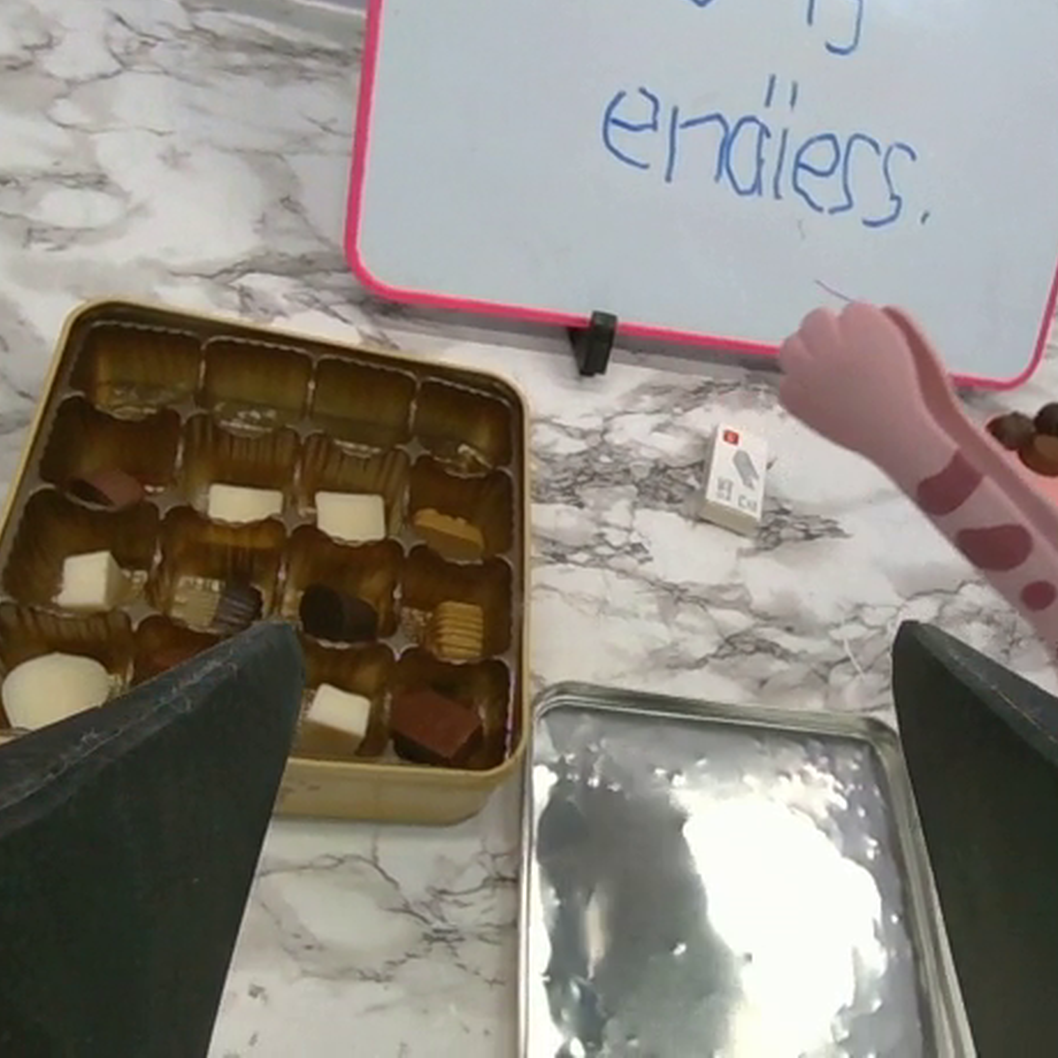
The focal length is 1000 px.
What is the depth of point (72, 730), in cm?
9.9
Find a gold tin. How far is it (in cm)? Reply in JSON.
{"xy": [196, 401], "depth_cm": 40.6}
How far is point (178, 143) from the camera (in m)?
0.513
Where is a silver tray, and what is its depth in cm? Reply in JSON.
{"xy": [730, 925], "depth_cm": 40.0}
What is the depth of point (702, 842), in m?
0.415
